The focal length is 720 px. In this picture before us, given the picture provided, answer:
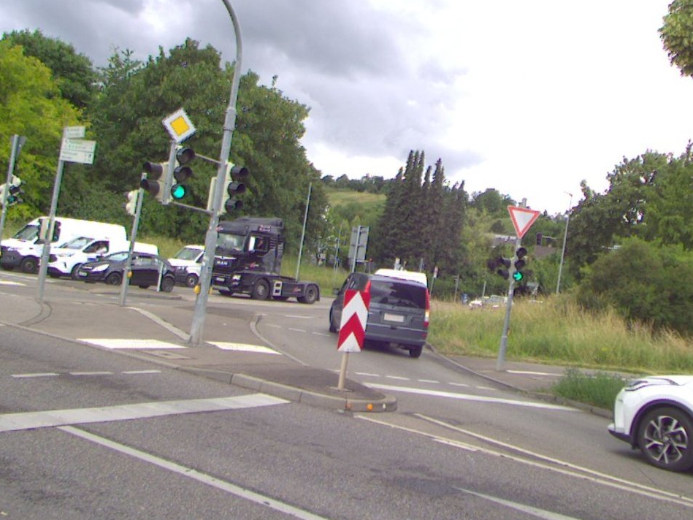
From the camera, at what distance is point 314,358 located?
13821 millimetres

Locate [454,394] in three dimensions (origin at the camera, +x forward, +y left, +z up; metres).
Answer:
(11.94, -1.83, -2.17)

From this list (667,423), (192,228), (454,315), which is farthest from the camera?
(192,228)

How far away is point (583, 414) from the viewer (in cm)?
1210

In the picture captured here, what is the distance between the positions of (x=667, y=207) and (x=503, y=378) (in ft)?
76.0

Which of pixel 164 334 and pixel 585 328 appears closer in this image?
pixel 164 334

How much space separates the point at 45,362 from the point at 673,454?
24.5ft

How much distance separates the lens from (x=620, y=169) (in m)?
45.4

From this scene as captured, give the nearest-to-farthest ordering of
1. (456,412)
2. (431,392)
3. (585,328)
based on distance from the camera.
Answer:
(456,412) → (431,392) → (585,328)

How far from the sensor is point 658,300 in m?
25.1

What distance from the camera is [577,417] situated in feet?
37.8

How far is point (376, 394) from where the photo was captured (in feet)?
30.4

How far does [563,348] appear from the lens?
2194 centimetres

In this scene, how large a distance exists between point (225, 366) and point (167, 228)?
4742 centimetres

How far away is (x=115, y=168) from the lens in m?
56.4

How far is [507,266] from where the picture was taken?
78.8 meters

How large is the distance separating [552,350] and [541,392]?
24.5ft

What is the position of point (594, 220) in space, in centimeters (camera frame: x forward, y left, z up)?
(4285, -1507, 231)

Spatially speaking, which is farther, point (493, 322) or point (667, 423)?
point (493, 322)

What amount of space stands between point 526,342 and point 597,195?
25173mm

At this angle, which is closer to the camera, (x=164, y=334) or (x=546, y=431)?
(x=546, y=431)

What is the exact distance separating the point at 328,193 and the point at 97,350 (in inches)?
2500

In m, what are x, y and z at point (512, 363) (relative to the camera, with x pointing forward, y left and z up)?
(19.84, -4.68, -2.78)
